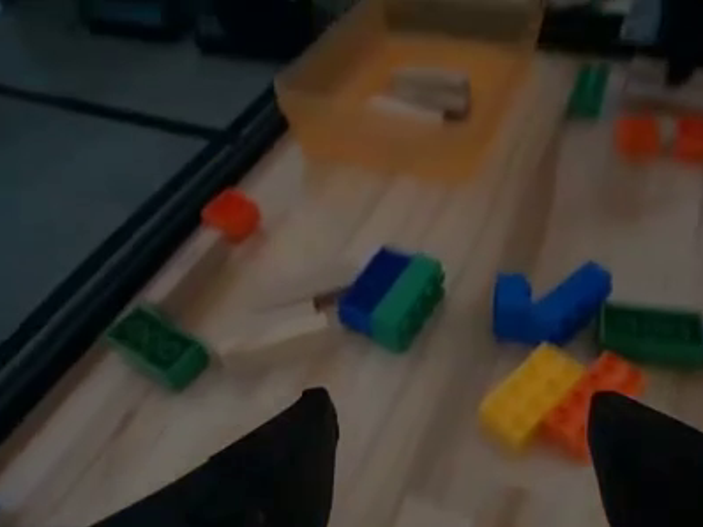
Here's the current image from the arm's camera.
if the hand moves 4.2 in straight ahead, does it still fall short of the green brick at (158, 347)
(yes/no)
Yes.

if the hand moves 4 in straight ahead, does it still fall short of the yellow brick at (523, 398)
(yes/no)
Yes.

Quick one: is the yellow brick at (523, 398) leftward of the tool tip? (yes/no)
No.

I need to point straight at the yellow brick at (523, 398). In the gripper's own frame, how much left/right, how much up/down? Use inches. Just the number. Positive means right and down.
(2.0, 4.0)

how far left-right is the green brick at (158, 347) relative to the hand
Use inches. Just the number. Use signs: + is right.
-7.2

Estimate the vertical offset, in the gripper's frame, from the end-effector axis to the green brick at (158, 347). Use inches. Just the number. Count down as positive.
3.4

